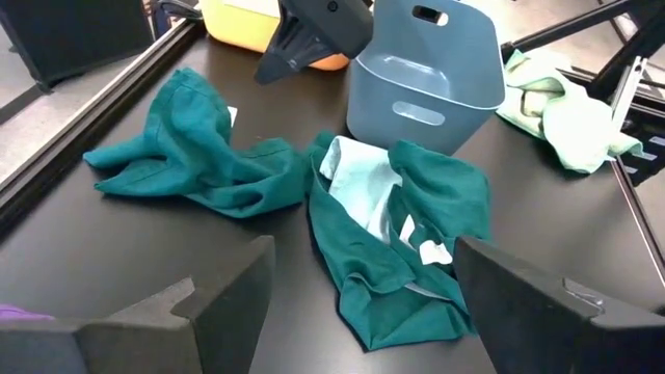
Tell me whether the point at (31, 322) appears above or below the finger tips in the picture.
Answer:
The point at (31, 322) appears below the finger tips in the picture.
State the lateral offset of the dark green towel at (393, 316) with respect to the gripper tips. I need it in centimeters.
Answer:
I need to move sideways to line up with the dark green towel at (393, 316), and the move is 4.4 centimeters to the right.
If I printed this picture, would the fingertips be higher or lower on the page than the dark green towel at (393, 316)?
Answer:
The fingertips are higher in the picture.
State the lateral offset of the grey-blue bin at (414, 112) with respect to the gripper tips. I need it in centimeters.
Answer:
I need to move sideways to line up with the grey-blue bin at (414, 112), and the move is 7.8 centimeters to the right.
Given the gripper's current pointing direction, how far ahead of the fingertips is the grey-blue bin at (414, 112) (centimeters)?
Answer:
Ignoring sideways offset, the grey-blue bin at (414, 112) is ahead of the fingertips along the gripper's axis by 29.2 centimeters.
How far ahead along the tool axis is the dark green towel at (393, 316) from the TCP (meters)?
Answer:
Projected onto the approach axis, the distance from the fingertips to the dark green towel at (393, 316) comes to 0.159 meters.
